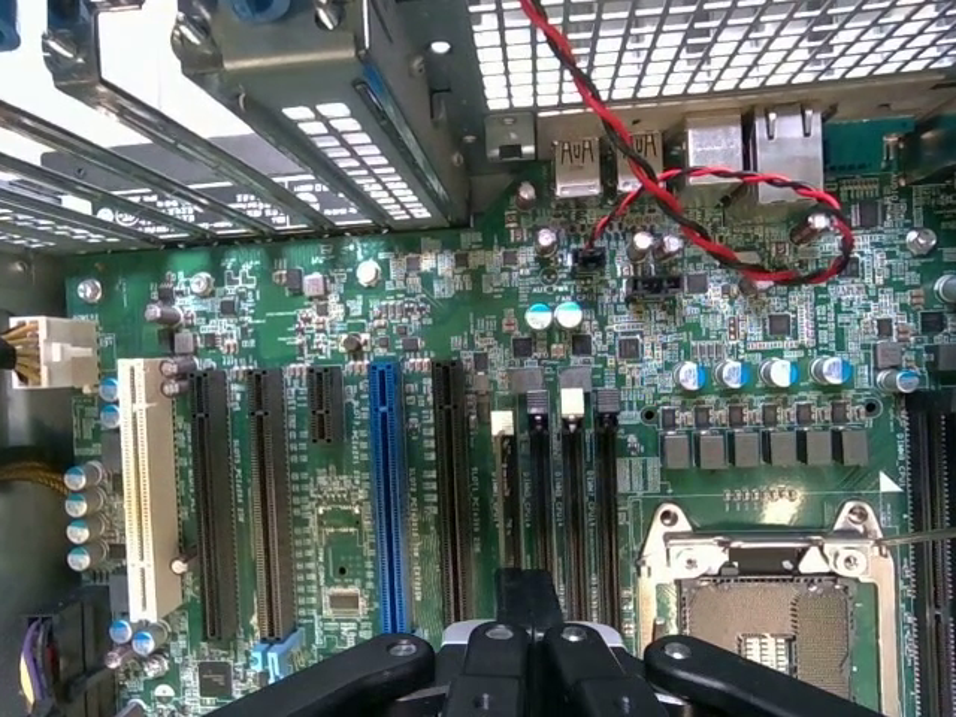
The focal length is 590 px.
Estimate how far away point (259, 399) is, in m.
0.189
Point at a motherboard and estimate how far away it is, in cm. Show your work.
Pixel: (336, 429)
Endpoints: (75, 440), (932, 441)
Apparent span = √((932 − 75)² + (441 − 440)²) = 857 px
Physical span ≈ 27.9 cm
Distance = focal length × physical span ÷ apparent span = 590 × 27.9 ÷ 857 = 19.2 cm
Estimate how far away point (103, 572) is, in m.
0.206
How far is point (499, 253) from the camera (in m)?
0.191
